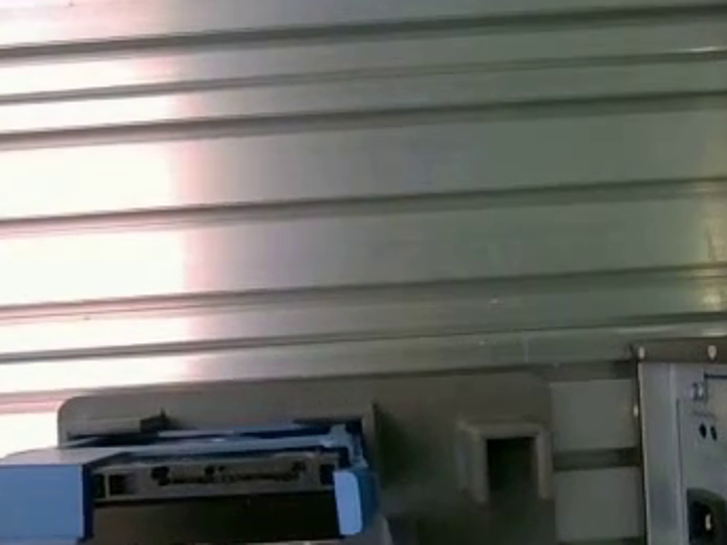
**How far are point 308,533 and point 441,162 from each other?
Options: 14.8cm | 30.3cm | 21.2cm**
21.2cm

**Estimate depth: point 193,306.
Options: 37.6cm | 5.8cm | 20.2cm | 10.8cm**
37.6cm

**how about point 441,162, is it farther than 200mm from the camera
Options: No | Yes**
Yes

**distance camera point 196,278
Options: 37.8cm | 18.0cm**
37.8cm

